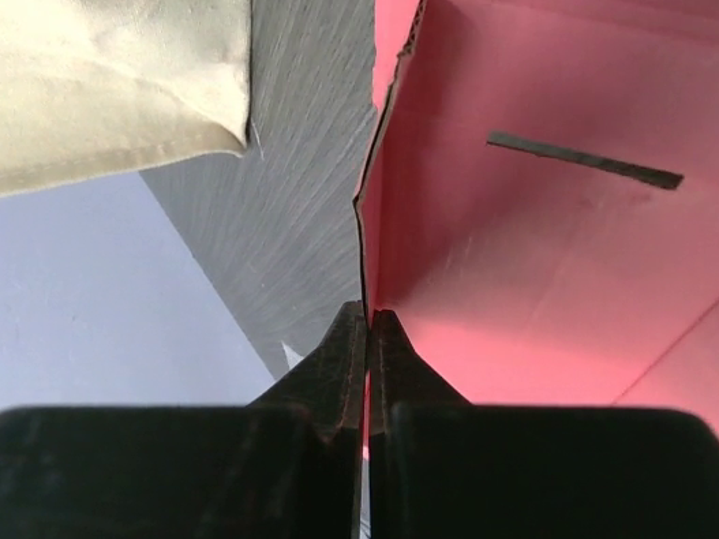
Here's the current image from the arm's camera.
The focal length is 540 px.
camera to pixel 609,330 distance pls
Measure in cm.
About 14.6 centimetres.
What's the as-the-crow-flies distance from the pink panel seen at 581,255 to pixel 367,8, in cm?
About 9.3 centimetres.
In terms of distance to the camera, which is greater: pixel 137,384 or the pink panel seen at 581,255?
Pixel 137,384.
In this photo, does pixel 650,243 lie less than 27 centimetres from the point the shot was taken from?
Yes.
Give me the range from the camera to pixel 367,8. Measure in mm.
About 153 millimetres.
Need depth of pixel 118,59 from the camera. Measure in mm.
About 217 millimetres.
